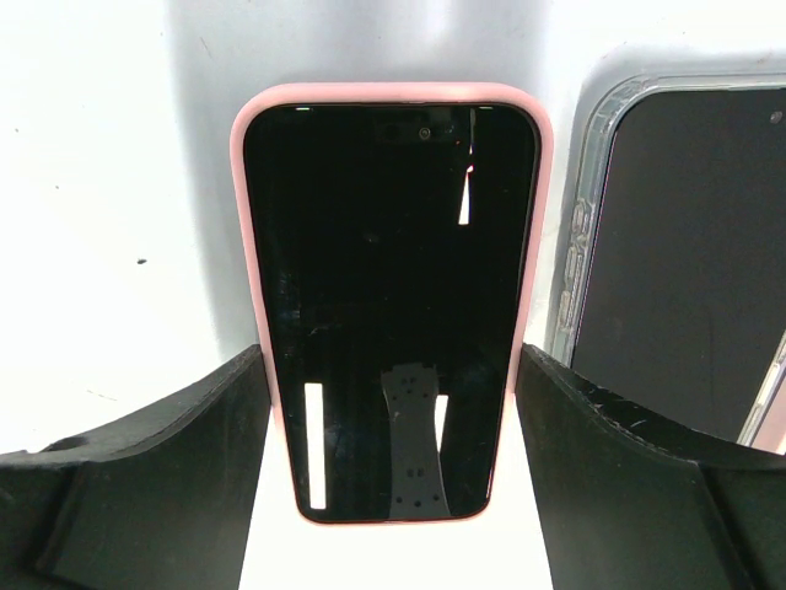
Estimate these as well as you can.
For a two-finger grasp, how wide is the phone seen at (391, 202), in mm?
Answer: ~74 millimetres
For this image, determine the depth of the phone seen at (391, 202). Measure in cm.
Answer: ~11.7 centimetres
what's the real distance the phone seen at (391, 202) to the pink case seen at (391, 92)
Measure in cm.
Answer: ~2.5 centimetres
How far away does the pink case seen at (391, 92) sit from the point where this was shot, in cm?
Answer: ~10.7 centimetres
